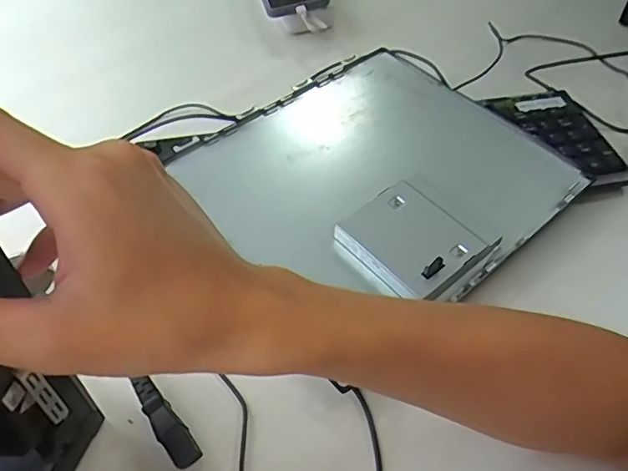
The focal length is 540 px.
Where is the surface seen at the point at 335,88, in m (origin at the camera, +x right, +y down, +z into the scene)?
(0.022, -0.151, 0.556)

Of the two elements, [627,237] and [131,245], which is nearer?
[131,245]

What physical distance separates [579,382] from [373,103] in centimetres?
35.6

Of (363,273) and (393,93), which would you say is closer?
(363,273)

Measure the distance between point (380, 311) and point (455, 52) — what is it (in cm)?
58.0

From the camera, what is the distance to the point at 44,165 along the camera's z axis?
184 mm

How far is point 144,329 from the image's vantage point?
19.2 centimetres

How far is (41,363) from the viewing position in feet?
0.604

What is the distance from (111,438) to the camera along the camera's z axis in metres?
0.351

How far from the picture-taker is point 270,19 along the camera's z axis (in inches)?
27.50

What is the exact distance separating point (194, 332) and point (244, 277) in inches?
1.28

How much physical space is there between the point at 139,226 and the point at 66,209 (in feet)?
0.080

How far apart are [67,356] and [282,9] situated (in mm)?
579

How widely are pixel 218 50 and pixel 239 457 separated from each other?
1.701 feet

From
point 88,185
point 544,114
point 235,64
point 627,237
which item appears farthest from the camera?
point 235,64

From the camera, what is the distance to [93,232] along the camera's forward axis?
0.184 metres

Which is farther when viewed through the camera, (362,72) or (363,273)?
(362,72)

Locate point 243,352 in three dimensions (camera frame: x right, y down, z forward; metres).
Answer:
(-0.028, 0.046, 0.214)

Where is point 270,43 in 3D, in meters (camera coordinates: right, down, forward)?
(-0.056, -0.245, 0.694)

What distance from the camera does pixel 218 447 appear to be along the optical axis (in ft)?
1.133

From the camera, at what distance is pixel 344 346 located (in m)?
0.228

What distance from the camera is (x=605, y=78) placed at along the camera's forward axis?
54.4cm

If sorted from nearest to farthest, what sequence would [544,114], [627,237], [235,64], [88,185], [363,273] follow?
[88,185]
[363,273]
[627,237]
[544,114]
[235,64]
